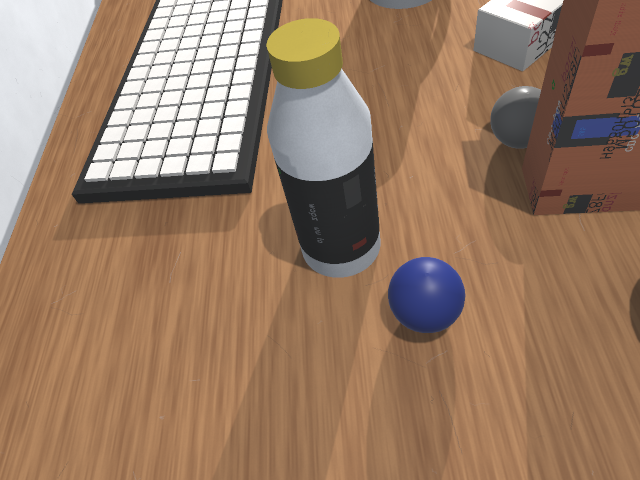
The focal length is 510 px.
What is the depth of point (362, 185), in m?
0.253
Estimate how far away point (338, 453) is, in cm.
24.9
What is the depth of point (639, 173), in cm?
28.1
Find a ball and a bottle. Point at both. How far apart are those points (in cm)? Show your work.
Ball: at (426, 295), depth ≈ 25.1 cm
Bottle: at (323, 149), depth ≈ 22.6 cm
Gap across the image ≈ 8.4 cm
Depth gap = 25.1 - 22.6 = 2.5 cm
Distance = √(gap across the image² + depth gap²) = √(8.4² + 2.5²) = 8.8 cm
